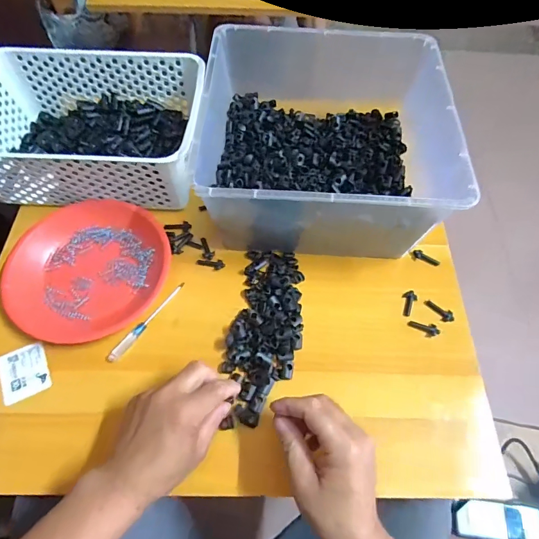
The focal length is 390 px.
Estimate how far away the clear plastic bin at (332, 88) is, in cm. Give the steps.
Edge pixels: (193, 162), (472, 163)
Real size ≈ 37.3 cm
Size in pixels = √((472 − 193)² + (163 − 162)²) = 279 px
Distance = focal length × real size ÷ size in pixels = 390 × 37.3 ÷ 279 = 52.1 cm
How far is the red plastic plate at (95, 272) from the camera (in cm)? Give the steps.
Edge pixels: (2, 271), (168, 271)
Real size ≈ 21.1 cm
Size in pixels = 168 − 2 = 166 px
Distance = focal length × real size ÷ size in pixels = 390 × 21.1 ÷ 166 = 49.6 cm
